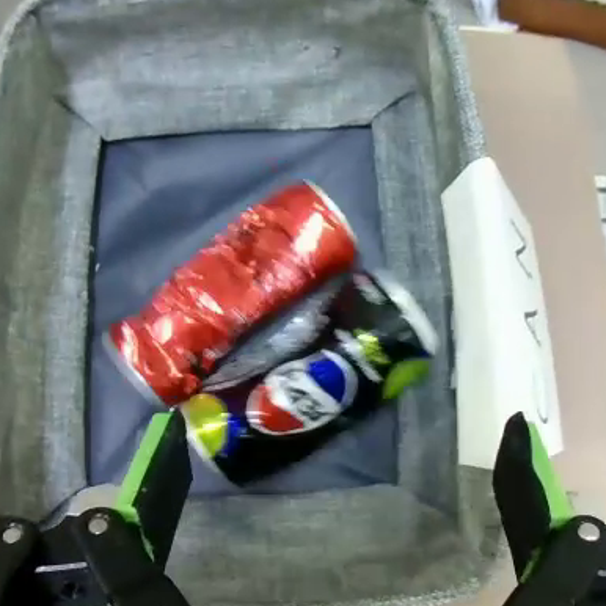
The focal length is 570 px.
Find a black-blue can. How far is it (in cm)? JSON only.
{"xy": [311, 396], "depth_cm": 25.1}
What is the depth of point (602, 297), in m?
0.297
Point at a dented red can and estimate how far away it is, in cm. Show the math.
Location: (233, 294)
Endpoints: (132, 371), (337, 207)
Apparent size = √((337 - 132)² + (371 - 207)²) = 263 px
Physical size ≈ 12.2 cm
Depth = focal length × physical size / apparent size = 570 × 12.2 / 263 = 26.4 cm
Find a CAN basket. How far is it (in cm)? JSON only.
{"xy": [13, 223], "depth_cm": 26.7}
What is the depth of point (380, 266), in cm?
30.2
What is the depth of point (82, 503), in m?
0.270
